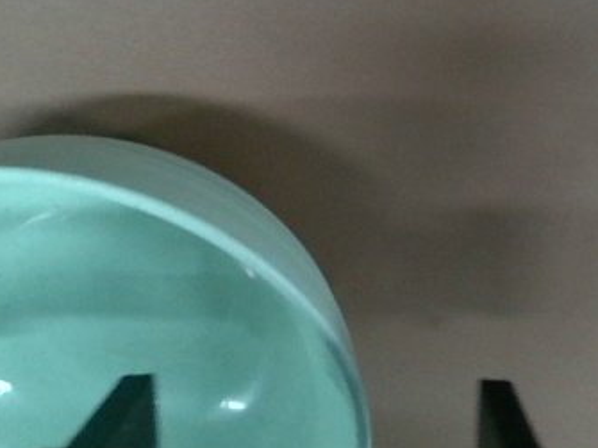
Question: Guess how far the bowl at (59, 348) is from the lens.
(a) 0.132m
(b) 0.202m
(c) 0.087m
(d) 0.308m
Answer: (b) 0.202m

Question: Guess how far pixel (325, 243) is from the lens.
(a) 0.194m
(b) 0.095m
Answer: (a) 0.194m

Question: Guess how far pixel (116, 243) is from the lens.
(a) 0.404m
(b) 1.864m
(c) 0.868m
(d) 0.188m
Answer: (d) 0.188m

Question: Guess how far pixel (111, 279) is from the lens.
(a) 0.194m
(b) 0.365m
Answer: (a) 0.194m

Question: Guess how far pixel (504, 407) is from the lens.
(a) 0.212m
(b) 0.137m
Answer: (b) 0.137m

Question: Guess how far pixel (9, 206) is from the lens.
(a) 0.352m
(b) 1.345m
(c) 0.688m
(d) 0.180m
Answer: (d) 0.180m

